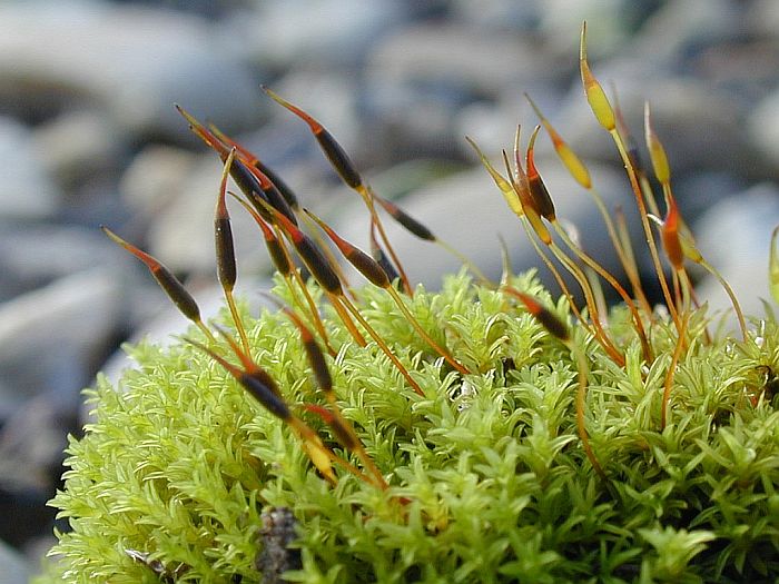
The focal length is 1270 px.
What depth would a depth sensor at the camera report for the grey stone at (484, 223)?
About 17.9 cm
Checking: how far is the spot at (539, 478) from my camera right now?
About 8.4 cm
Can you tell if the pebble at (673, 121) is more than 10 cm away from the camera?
Yes
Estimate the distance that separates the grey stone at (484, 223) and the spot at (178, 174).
About 11.7 cm
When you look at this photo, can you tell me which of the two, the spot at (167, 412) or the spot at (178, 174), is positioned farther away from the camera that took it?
The spot at (178, 174)
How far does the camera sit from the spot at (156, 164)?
About 28.5 cm
